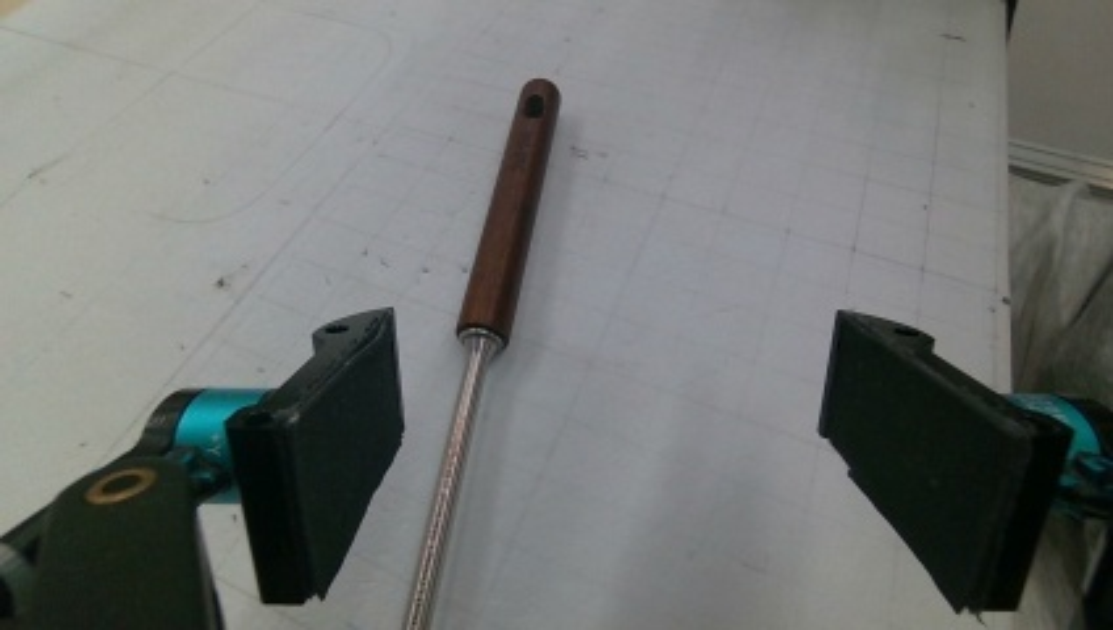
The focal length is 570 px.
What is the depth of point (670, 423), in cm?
17.1
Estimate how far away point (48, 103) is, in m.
0.271
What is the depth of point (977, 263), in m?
0.200
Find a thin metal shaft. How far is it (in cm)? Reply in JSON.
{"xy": [481, 342], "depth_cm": 17.9}
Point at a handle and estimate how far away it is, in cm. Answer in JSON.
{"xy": [489, 308], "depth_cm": 17.8}
